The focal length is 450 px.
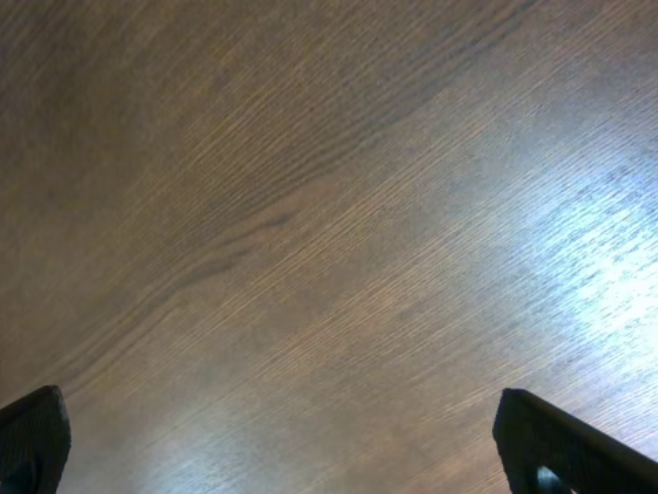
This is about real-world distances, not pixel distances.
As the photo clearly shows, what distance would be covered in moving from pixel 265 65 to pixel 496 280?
197 mm

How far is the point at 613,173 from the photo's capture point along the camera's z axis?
27.5cm

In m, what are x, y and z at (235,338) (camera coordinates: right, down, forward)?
(-0.067, 0.065, 0.313)

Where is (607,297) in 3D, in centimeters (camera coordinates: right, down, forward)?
(17.7, 3.2, 30.1)

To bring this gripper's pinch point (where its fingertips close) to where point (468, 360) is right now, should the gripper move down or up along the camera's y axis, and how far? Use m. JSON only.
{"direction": "down", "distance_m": 0.043}

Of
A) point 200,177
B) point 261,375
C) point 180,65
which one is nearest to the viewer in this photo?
point 180,65

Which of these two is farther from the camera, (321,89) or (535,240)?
(535,240)

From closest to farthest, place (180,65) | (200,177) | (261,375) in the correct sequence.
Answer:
(180,65) < (200,177) < (261,375)

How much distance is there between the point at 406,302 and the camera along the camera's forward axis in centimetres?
30.3

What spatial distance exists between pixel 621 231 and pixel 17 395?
1.470ft

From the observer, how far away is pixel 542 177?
276 mm

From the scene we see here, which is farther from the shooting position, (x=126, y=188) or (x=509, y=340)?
(x=509, y=340)

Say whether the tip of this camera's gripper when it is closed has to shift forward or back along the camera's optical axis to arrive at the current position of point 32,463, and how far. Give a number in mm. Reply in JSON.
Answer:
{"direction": "back", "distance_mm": 18}

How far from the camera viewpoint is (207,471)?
0.353 m

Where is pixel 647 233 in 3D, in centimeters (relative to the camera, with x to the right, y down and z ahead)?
(19.2, -0.8, 28.7)

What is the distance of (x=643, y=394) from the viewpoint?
324 millimetres

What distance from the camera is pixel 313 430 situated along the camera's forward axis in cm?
33.8

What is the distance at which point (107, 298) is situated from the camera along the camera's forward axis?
11.95 inches

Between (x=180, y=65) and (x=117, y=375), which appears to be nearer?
(x=180, y=65)

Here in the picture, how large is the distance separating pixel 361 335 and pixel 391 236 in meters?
0.073

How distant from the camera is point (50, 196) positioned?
11.01 inches

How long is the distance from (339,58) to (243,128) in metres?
0.069

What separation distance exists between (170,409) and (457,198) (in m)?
0.259

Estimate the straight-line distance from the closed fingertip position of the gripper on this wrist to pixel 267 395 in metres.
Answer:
0.248

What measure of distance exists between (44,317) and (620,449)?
13.73 inches

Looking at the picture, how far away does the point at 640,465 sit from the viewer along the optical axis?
66mm

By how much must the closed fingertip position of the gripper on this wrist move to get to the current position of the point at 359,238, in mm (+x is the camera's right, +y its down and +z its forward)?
(29, -40, 194)
